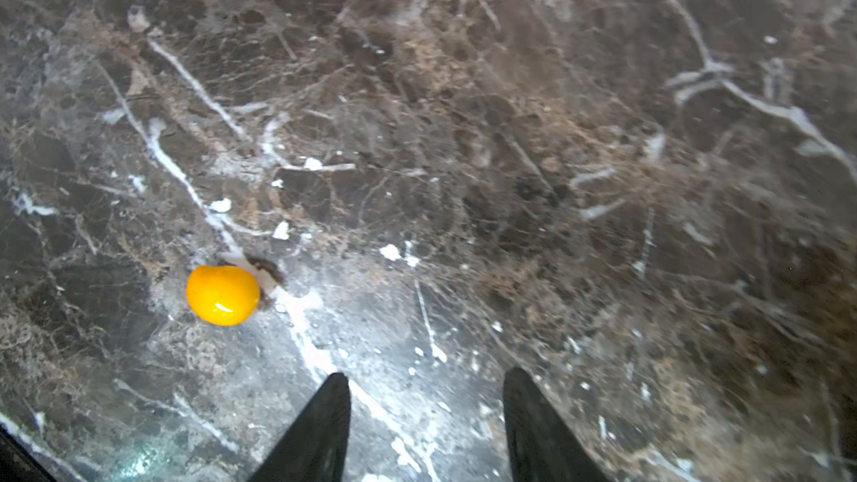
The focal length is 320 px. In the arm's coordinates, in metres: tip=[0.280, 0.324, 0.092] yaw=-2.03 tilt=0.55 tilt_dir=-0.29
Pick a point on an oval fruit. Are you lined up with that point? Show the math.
Oval fruit: at (222, 295)
Where the gripper would land: (438, 317)
Offset right in the picture ≈ -0.108 m
Offset up in the picture ≈ 0.013 m
Picture right, in the arm's axes = (cos(yaw), sin(yaw)) = (cos(-2.03), sin(-2.03)) = (-0.443, -0.896)
Picture up, in the arm's axes = (-sin(yaw), cos(yaw)) = (0.896, -0.443)
Move = offset right × picture right + offset up × picture up = -0.108 × (-0.443, -0.896) + 0.013 × (0.896, -0.443) = (0.059, 0.091) m
Goal = tip + move = (0.280, 0.324) + (0.059, 0.091) = (0.339, 0.415) m
Distance to move = √(0.059² + 0.091²) = 0.108 m
Lined up (within 0.02 m)? 0.108 ≥ 0.02, so no
